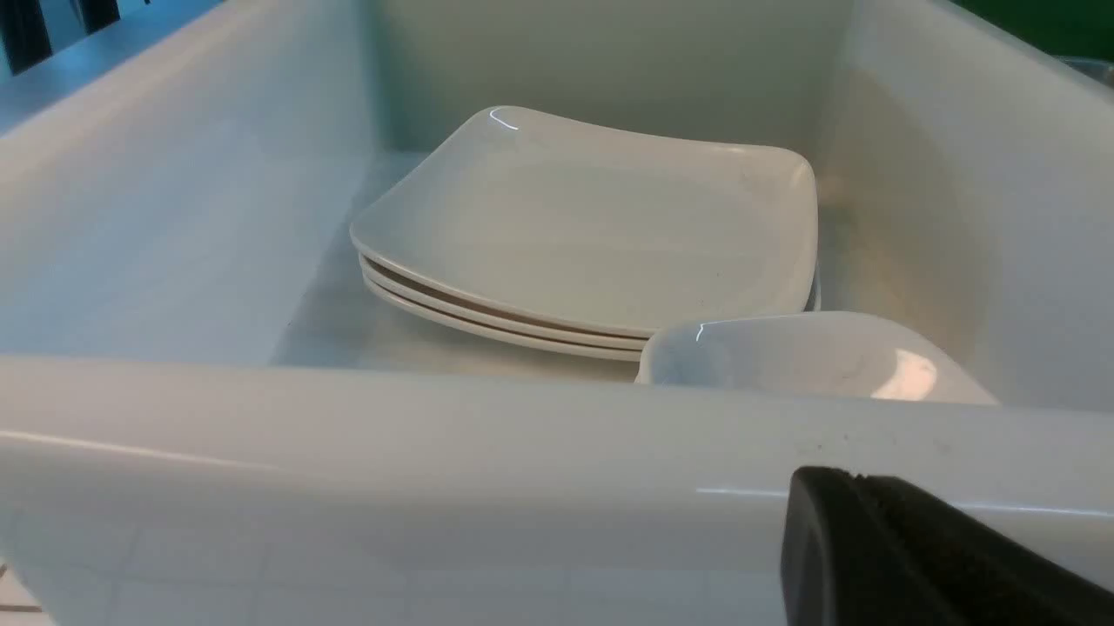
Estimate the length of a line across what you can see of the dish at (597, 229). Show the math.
Physical size ≈ 22.5 cm
Opposite edges: (386, 193), (815, 260)
Size in the image = √((815 - 386)² + (260 - 193)²) = 434 px
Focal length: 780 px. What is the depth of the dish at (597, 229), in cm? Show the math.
Distance = focal length × physical size / size in the image = 780 × 22.5 / 434 = 40.4 cm
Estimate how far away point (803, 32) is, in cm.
50.3
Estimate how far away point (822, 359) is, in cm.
27.4
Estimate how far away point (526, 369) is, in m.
0.337
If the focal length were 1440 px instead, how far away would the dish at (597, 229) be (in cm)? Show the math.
Distance = focal length × physical size / size in the image = 1440 × 22.5 / 434 = 74.7 cm
